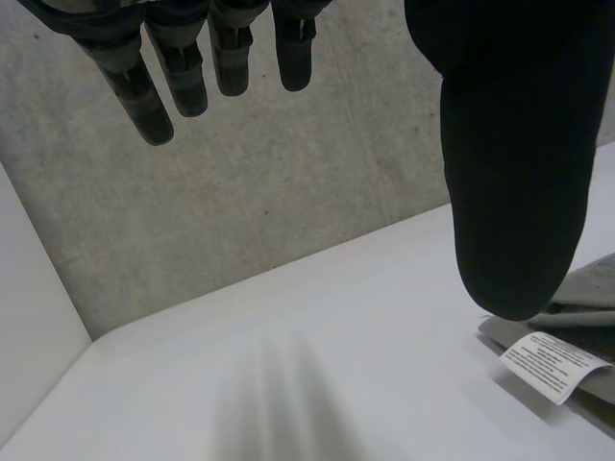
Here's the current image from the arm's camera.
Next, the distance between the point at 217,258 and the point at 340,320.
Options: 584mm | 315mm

315mm

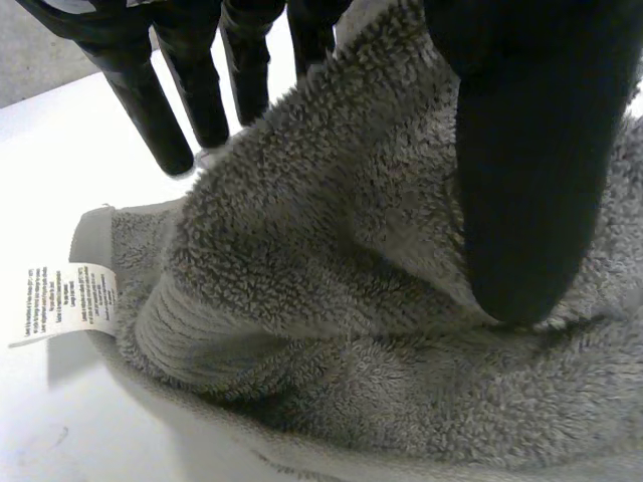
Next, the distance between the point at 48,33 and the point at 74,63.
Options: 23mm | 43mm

43mm

